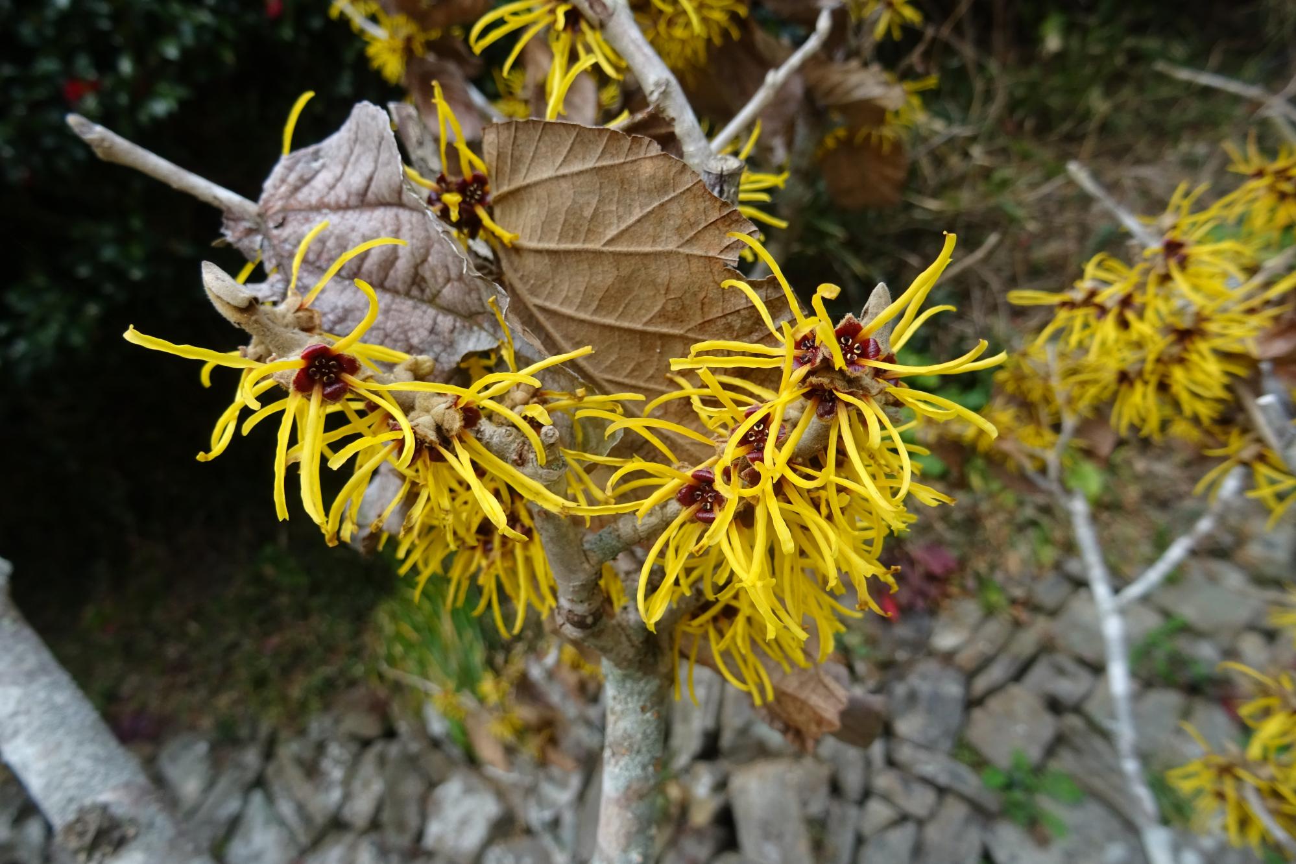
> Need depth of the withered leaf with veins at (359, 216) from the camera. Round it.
about 10 centimetres
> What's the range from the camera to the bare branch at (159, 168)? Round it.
about 11 centimetres
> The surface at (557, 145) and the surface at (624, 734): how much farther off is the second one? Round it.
about 3 centimetres
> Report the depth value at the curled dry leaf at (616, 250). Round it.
about 10 centimetres
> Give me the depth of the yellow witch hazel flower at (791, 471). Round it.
about 9 centimetres
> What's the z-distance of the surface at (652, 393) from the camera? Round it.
about 10 centimetres
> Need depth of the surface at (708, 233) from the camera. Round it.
about 10 centimetres
